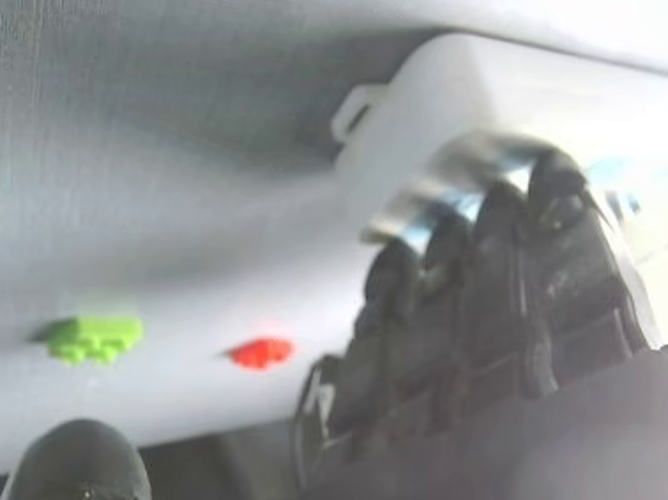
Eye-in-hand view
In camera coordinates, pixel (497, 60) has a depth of 0.18 m.
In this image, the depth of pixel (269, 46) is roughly 0.17 m.
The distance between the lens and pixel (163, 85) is 0.17 m.
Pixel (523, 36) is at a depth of 0.19 m.
